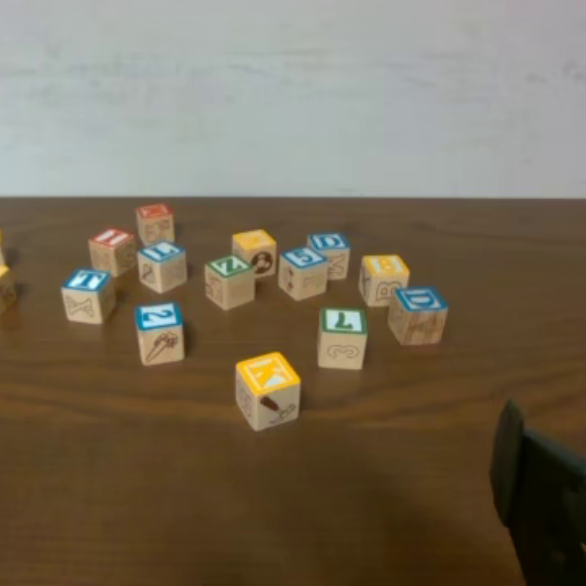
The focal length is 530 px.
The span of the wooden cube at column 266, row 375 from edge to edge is 4.1 cm.
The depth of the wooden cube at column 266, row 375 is 31.0 cm.
